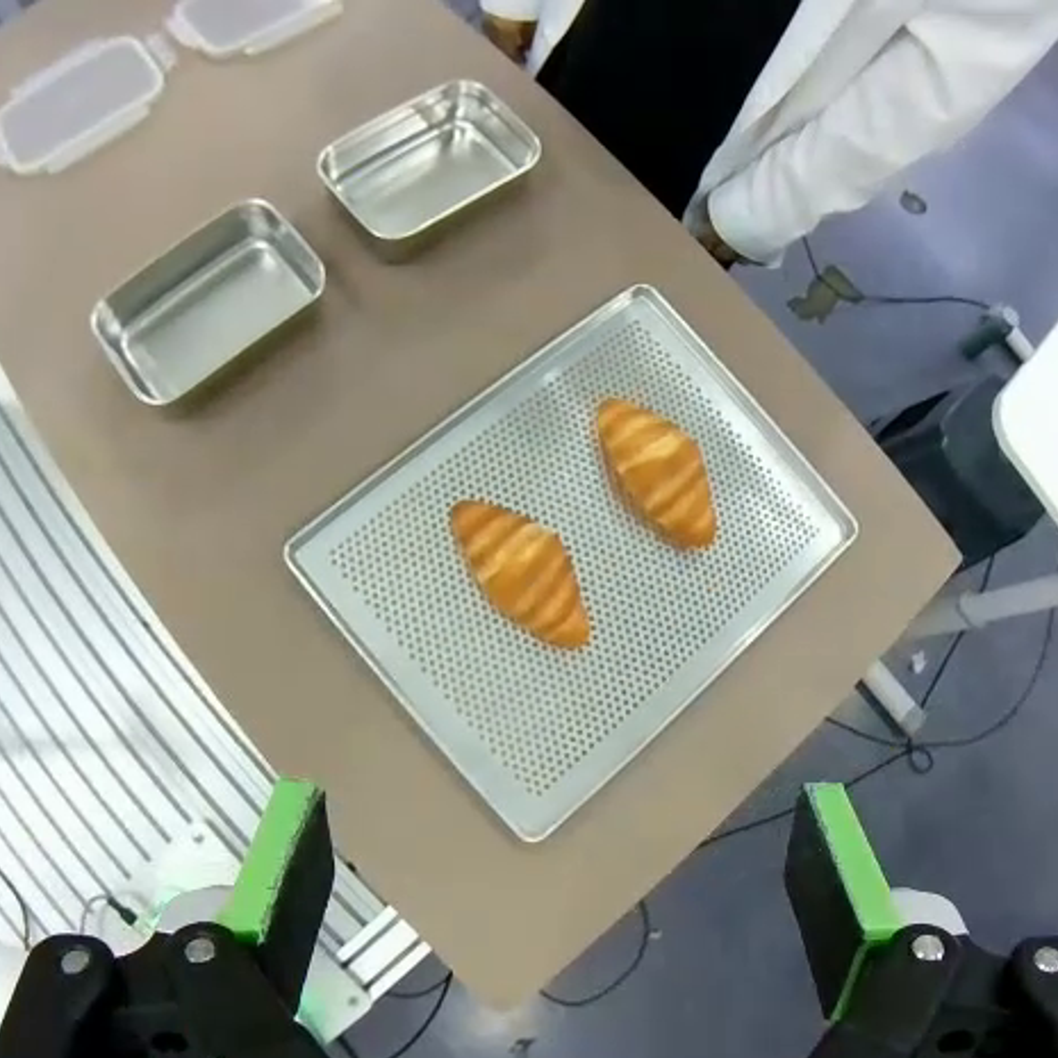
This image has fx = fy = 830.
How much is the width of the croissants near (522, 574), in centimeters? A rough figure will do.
7 centimeters.
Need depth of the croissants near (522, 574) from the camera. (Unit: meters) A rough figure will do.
0.62 meters.
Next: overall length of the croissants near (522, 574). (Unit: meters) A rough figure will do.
0.14 meters.
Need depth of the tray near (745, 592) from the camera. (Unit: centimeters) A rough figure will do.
70 centimeters.
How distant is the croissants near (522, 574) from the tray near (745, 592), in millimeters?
204 millimeters.
